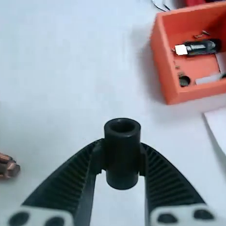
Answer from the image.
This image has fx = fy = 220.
Quick question, how long is the black sleeve at 122,162?
43 mm
Give me the width of the black sleeve at 122,162, please.
23 mm
The orange bin at 212,87 — depth?
230 mm
